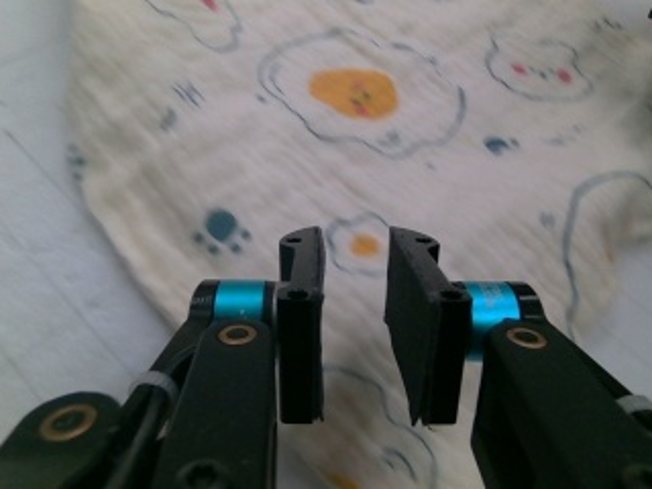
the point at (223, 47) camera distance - 7.4 inches.
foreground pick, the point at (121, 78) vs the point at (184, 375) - The point at (184, 375).
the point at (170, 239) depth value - 5.5 inches.
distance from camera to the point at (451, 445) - 4.8 inches.
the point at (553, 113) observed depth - 8.3 inches.
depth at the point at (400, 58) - 8.2 inches.
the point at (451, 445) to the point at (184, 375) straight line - 3.3 inches.
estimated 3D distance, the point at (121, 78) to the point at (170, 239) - 3.0 inches.
